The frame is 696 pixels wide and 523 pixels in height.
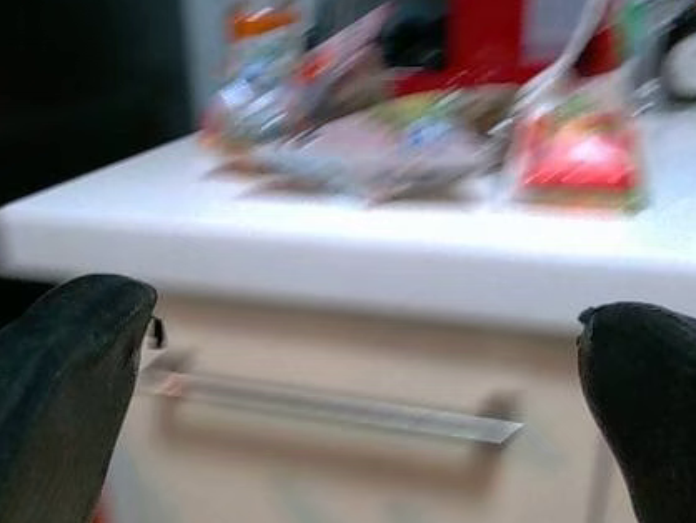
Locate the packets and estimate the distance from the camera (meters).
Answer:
(448, 139), 0.346 meters

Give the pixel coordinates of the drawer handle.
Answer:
(332,403)

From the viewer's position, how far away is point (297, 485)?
1.320 feet

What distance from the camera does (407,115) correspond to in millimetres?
360

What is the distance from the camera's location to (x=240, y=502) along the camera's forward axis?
0.422 metres

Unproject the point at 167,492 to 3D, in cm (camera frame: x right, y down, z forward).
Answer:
(-11.9, 15.2, 43.6)

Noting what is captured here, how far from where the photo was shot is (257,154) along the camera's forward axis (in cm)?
41.4

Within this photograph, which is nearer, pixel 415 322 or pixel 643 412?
pixel 643 412

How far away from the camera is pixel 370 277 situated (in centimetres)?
33.0

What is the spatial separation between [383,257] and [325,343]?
0.066 m

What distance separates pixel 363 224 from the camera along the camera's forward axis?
1.082 ft

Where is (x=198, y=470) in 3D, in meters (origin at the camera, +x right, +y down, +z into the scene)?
(-0.095, 0.132, 0.420)

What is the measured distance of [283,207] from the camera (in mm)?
358

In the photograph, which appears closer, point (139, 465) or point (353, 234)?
point (353, 234)

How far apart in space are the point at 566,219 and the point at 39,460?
30.0 centimetres

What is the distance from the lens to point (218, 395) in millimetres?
392

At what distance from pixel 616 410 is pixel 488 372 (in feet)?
0.809

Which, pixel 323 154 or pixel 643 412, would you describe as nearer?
pixel 643 412

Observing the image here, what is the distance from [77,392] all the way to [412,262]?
0.255 m
